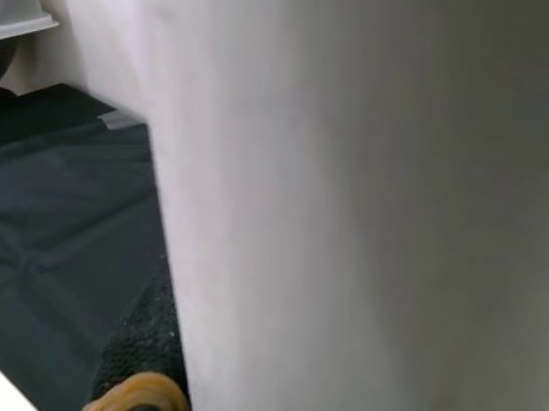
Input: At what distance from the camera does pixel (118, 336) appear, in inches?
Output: 2.7 in.
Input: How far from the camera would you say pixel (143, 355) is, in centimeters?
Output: 6.8 cm.
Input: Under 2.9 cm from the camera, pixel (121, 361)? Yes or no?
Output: No.
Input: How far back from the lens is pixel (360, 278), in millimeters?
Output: 54 mm.
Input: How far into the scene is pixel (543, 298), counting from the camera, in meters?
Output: 0.056 m.
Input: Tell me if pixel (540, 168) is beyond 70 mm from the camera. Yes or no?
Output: No.
